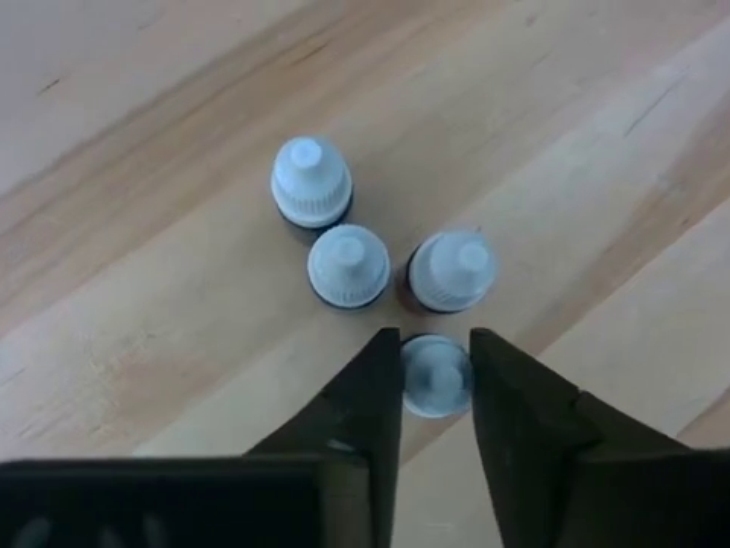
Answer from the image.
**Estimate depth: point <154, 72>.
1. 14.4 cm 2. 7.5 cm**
1

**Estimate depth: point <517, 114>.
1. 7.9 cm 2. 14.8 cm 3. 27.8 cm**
2

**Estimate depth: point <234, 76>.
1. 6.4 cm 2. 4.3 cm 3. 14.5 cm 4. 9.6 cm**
3

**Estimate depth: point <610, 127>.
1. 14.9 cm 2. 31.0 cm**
1

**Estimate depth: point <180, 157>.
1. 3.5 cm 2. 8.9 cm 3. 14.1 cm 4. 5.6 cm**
3

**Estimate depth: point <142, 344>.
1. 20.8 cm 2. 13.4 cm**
2

